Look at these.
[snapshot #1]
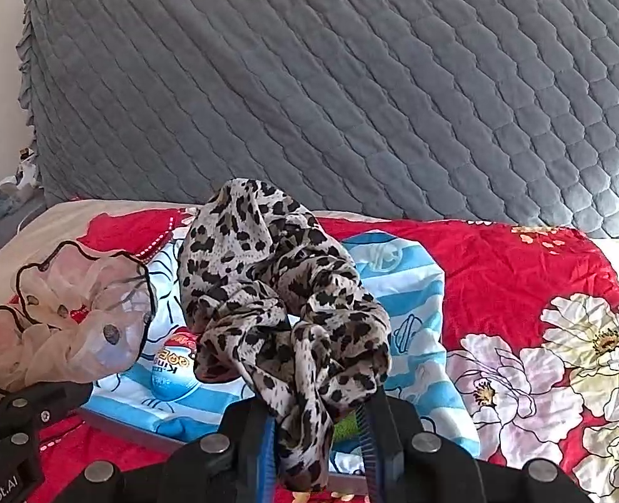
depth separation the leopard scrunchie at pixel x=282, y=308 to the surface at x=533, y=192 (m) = 0.429
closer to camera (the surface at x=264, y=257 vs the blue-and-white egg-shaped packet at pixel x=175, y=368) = surface at x=264, y=257
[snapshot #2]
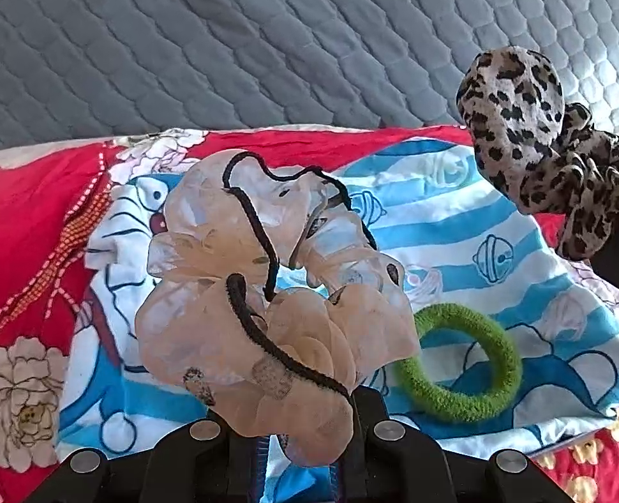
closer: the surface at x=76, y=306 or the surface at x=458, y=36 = surface at x=76, y=306
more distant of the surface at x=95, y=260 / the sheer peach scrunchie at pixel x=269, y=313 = surface at x=95, y=260
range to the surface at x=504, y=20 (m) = 0.450
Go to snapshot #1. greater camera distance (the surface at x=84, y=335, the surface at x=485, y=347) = surface at x=485, y=347
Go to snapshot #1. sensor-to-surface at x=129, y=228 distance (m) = 0.545
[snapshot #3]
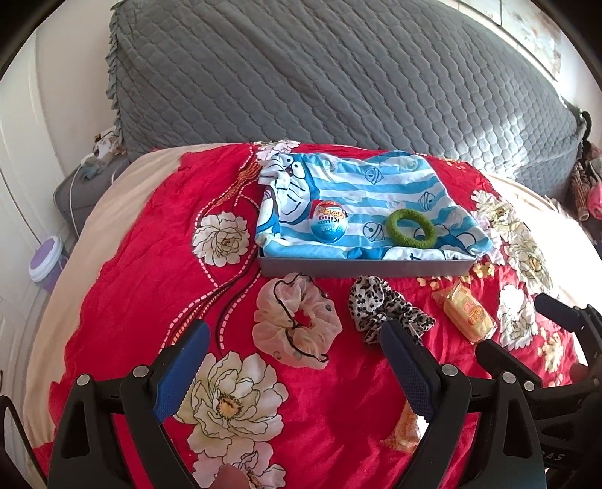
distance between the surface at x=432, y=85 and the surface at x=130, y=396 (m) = 0.793
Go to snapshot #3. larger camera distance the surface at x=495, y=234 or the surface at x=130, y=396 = surface at x=495, y=234
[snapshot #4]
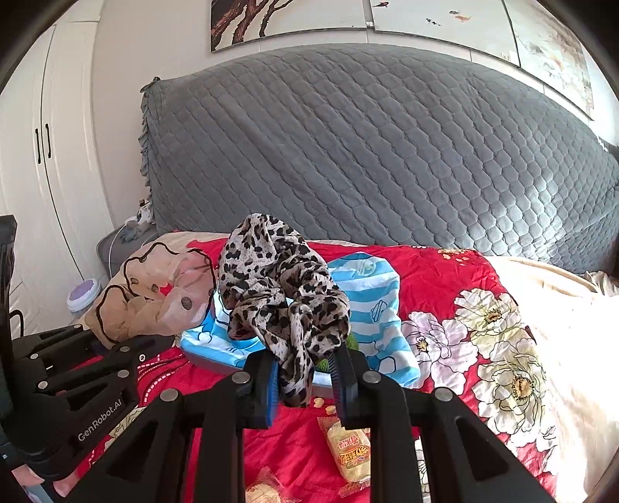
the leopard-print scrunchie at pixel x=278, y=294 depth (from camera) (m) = 0.113
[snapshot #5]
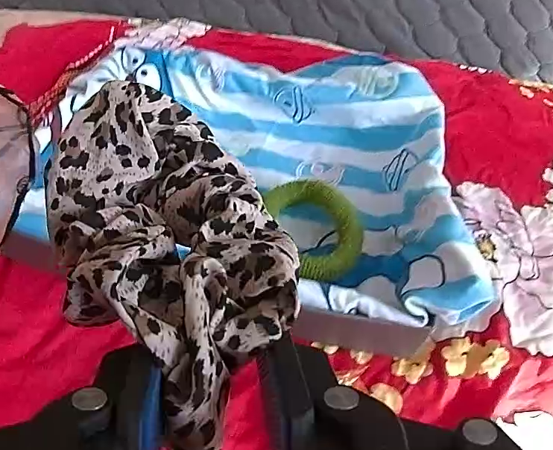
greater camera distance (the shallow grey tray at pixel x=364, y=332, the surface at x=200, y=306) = shallow grey tray at pixel x=364, y=332
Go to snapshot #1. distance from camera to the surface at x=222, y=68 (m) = 0.562
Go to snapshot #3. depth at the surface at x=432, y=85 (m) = 0.438
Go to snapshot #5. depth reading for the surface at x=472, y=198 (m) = 0.352
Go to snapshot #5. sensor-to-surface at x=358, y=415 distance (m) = 0.076
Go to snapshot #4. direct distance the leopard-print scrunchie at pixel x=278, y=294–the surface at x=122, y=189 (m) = 1.613
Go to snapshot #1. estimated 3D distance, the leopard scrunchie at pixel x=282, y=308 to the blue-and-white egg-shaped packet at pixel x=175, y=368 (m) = 0.218
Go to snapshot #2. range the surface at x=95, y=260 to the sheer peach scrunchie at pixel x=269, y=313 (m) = 0.192
